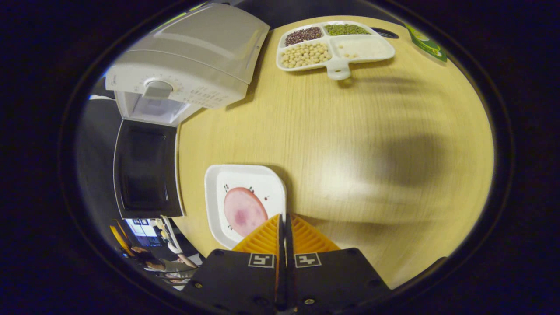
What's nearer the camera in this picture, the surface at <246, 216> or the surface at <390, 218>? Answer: The surface at <390, 218>
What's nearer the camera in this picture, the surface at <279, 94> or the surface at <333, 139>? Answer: The surface at <333, 139>
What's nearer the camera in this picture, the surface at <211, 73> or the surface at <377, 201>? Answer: The surface at <377, 201>
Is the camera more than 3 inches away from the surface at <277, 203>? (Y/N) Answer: Y
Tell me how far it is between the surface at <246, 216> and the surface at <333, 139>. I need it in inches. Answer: Approximately 5.7 inches
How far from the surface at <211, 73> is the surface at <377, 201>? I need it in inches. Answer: Approximately 9.3 inches
